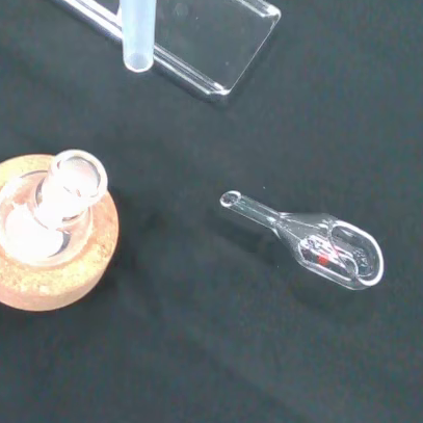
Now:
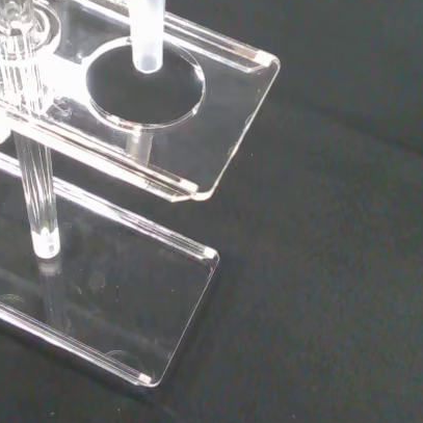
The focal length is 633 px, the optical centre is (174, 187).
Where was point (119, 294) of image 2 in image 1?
[196, 26]
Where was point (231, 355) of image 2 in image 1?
[283, 89]
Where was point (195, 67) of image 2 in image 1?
out of view
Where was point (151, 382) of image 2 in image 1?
[220, 94]
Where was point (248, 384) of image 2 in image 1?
[295, 111]
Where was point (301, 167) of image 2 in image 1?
out of view
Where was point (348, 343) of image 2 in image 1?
[374, 100]
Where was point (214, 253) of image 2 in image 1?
[276, 11]
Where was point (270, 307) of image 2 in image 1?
[316, 63]
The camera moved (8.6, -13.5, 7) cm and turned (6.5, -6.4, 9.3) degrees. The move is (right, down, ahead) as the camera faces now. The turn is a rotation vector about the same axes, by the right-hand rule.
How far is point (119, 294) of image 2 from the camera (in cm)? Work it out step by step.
Same point in image 1: (196, 26)
Lens distortion: small
With the camera's turn undone = (196, 26) rotated by (-6.5, 6.4, -9.3) degrees = (246, 92)
Shift in y = 92 - 294 = -202 px
Pixels from centre = 92 - 187 = -95 px
Depth = (focal length * move down - pixels from centre * move ahead) / shift = (633 * (-13.5) - (-95) * 7) / (-202) = (-8545.5 - (-665)) / (-202) = -7880.5 / (-202) = 39.0 cm
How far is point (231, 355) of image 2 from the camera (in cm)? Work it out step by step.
Same point in image 1: (283, 89)
Lens distortion: small
With the camera's turn undone = (283, 89) rotated by (-6.5, 6.4, -9.3) degrees = (344, 138)
Shift in y = 138 - 355 = -217 px
Pixels from centre = 138 - 187 = -49 px
Depth = (focal length * move down - pixels from centre * move ahead) / shift = (633 * (-13.5) - (-49) * 7) / (-217) = (-8545.5 - (-343)) / (-217) = -8202.5 / (-217) = 37.8 cm
